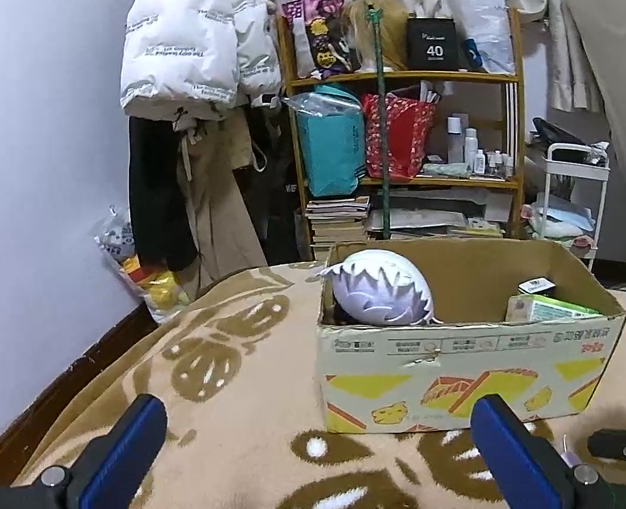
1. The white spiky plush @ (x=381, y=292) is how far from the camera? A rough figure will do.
Looks like 20cm.
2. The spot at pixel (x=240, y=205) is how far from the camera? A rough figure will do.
Looks like 109cm.
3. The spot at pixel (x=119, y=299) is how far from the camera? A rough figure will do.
Looks like 113cm.
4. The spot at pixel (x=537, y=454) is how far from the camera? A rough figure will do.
Looks like 7cm.
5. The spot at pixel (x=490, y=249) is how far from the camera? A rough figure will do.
Looks like 33cm.
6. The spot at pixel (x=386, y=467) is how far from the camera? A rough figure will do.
Looks like 24cm.
